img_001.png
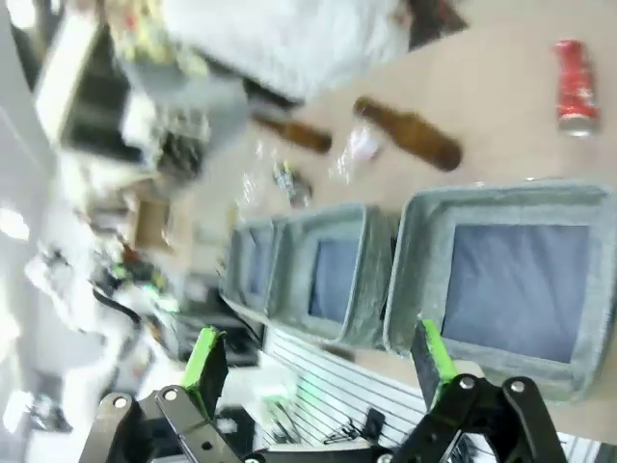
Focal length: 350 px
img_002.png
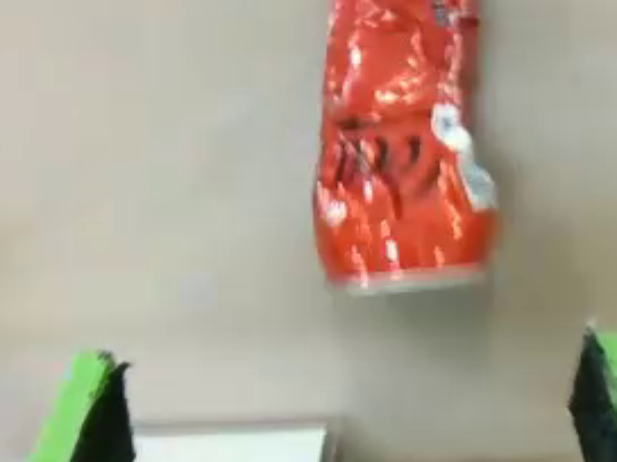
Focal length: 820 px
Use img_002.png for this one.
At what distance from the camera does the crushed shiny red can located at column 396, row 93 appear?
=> About 9.4 in.
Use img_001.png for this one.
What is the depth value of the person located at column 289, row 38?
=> Roughly 31.4 in from the viewpoint.
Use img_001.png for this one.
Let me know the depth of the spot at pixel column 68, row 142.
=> The depth is 158.8 in.
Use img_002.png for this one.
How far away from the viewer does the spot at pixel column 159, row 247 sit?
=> Its depth is about 11.7 in.
